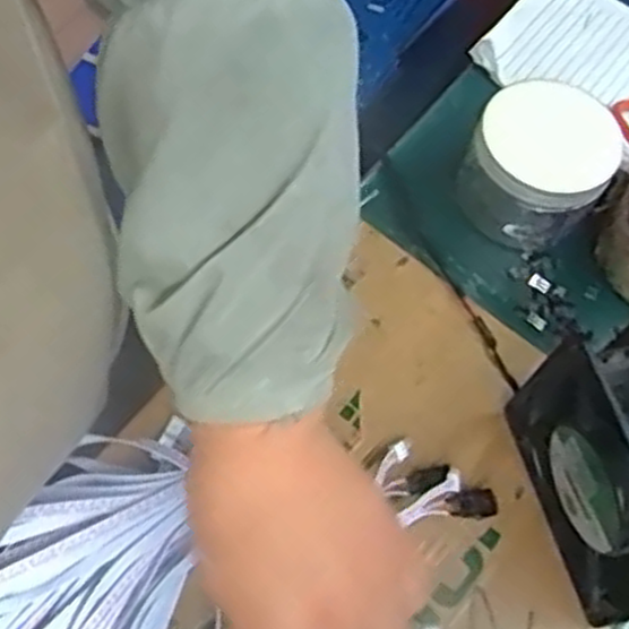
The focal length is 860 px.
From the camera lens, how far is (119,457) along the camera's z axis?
47.1cm

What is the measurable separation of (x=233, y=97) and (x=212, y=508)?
0.529 feet

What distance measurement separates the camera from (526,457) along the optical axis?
494mm

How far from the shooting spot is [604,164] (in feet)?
1.776

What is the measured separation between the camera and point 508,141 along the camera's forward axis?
55.8cm

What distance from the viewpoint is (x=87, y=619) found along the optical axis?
1.329 feet

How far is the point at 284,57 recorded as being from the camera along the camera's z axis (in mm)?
307

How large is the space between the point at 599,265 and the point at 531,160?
0.079m

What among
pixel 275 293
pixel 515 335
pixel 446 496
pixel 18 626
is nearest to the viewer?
pixel 275 293

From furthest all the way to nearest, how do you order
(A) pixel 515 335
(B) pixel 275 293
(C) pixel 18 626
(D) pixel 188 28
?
(A) pixel 515 335 > (C) pixel 18 626 > (B) pixel 275 293 > (D) pixel 188 28

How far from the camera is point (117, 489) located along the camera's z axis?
0.439 meters

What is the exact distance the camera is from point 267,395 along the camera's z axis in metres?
0.347

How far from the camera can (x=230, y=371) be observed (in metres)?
0.337

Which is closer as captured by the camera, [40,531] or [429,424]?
[40,531]

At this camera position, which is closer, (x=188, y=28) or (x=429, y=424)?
(x=188, y=28)

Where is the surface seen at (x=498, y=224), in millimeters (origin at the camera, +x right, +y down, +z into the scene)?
(117, -59, 557)

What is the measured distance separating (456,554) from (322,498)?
150 millimetres

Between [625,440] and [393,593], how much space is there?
121 millimetres

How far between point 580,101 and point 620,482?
239 mm

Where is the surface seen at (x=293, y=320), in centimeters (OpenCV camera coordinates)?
(-0.9, 0.2, 34.7)

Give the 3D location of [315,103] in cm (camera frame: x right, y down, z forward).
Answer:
(0.0, -7.9, 31.3)

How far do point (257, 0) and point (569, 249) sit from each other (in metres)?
0.326

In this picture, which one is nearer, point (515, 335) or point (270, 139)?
point (270, 139)
